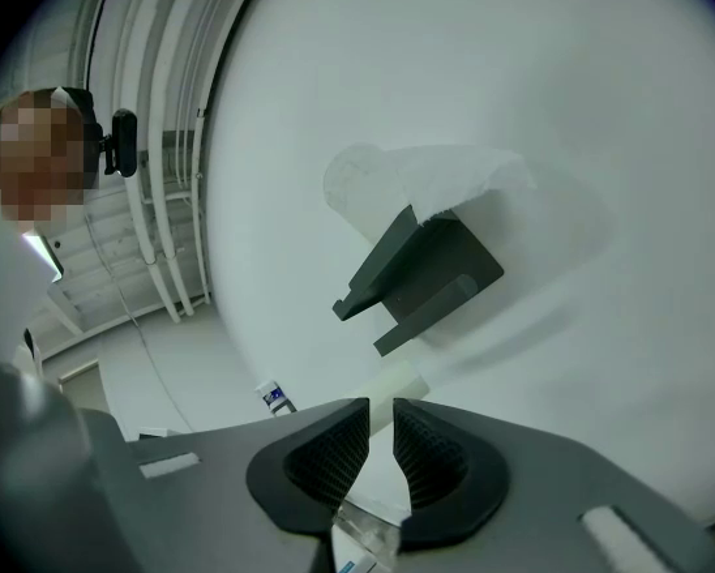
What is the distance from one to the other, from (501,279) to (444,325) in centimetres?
9.6

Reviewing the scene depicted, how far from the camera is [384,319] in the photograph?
318 millimetres

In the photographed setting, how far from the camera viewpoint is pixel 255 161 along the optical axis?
19.60 inches

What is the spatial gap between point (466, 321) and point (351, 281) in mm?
149

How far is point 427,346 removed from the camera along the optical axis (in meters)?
0.271

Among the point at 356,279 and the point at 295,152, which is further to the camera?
the point at 295,152

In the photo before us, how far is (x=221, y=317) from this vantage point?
6.419 feet

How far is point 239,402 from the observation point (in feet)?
5.224

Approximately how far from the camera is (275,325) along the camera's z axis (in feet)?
2.290

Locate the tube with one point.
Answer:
(401, 385)

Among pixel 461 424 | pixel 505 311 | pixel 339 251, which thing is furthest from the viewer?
pixel 339 251

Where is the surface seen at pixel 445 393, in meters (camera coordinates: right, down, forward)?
(0.137, 0.171, 0.269)

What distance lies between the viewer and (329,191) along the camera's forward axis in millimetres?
193

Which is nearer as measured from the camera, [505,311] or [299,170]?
[505,311]

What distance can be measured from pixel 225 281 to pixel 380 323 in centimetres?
128.0

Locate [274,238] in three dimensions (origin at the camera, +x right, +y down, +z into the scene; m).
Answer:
(-0.223, -0.129, 0.512)

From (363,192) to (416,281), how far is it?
0.443ft

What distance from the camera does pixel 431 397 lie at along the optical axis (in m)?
0.291
